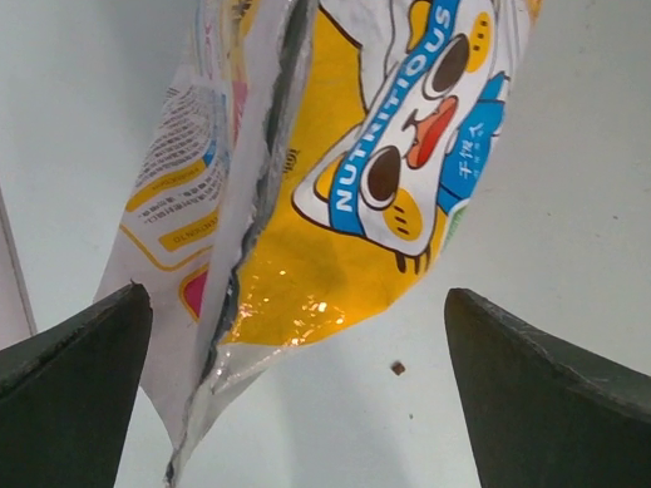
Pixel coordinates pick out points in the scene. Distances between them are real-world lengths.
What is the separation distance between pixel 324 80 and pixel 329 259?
64 millimetres

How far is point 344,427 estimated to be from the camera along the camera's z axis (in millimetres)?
427

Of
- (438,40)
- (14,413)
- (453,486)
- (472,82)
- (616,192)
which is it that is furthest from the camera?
(453,486)

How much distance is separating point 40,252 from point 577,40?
44.5 cm

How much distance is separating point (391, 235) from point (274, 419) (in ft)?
0.901

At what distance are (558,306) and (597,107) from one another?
0.138 metres

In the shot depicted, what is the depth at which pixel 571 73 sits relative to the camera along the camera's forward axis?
0.361m

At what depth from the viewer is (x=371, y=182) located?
0.662 feet

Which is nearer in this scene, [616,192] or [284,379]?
[616,192]

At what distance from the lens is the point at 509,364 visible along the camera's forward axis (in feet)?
0.347

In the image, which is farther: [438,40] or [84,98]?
[84,98]

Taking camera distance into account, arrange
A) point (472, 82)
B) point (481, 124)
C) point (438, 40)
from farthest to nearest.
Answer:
point (481, 124) → point (472, 82) → point (438, 40)

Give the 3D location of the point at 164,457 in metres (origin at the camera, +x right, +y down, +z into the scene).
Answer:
(-0.139, 0.184, 0.461)

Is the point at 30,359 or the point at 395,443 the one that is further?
the point at 395,443

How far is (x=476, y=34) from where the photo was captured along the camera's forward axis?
0.208 meters

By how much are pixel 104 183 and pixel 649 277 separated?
1.346 ft

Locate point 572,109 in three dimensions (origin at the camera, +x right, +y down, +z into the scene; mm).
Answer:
(165, -90, 365)

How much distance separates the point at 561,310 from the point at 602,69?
0.164 meters

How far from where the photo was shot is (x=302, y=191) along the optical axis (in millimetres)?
180

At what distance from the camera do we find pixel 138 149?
422mm

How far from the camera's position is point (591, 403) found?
0.252 ft

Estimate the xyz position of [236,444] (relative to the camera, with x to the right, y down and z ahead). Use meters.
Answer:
(-0.074, 0.166, 0.446)

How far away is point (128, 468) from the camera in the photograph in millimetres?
470
